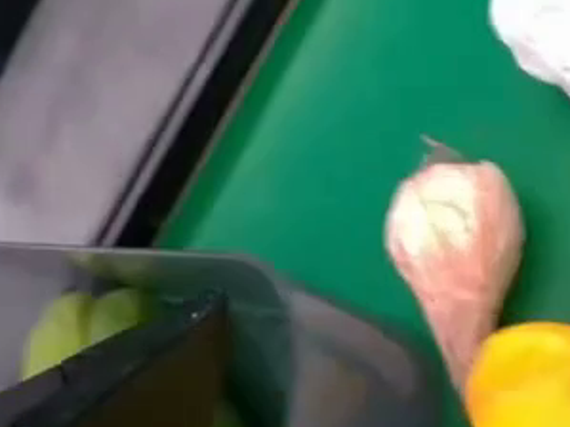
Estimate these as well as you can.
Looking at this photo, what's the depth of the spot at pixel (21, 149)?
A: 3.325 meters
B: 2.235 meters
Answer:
B
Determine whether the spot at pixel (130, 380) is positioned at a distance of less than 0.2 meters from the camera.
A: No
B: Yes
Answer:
B
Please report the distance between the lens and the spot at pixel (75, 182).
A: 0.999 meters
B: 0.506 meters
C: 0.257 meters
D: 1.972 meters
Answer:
D
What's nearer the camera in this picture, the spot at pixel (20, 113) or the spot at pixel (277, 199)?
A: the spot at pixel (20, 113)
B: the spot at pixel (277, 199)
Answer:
B
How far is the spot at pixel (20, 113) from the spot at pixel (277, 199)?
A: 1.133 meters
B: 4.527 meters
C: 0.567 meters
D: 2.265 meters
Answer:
D
